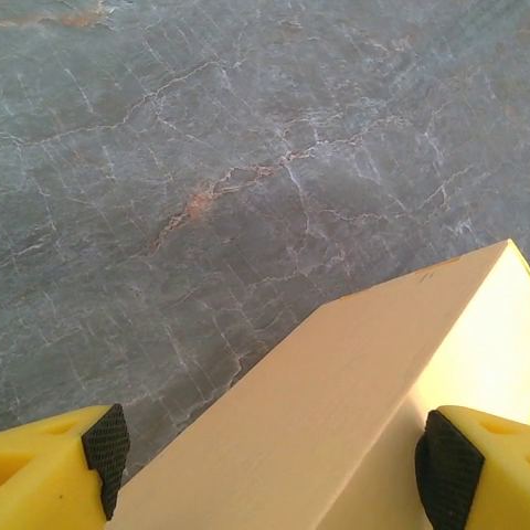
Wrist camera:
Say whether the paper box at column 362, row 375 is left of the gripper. no
